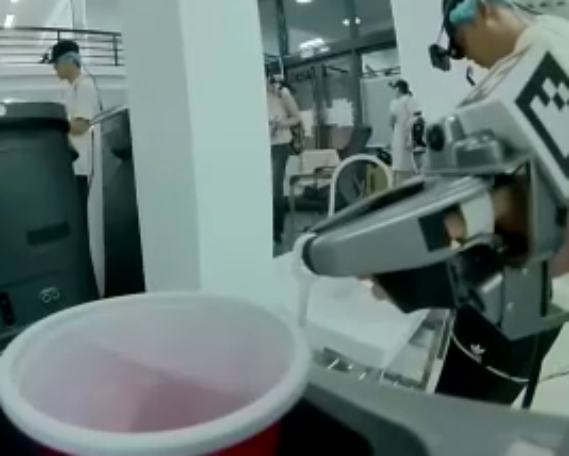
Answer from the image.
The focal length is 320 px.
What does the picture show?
It shows a red and white cup in front of a grey gripper device in a bright room where several people are standing.
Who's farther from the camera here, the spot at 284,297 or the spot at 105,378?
The spot at 284,297 is the more distant one.
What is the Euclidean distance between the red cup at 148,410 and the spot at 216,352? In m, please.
0.029 metres or so.
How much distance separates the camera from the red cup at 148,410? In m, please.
The camera is 0.083 metres from the red cup at 148,410.
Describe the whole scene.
A red cup with a white rim and white inside stands in the near left, and a grey gripper device with a black-and-white square marker comes in from the right. The person at the right, wearing head-mounted gear, is next to the device. Behind them is a bright indoor space with a white pillar, a large dark bin-like container, glass panels and several other people.
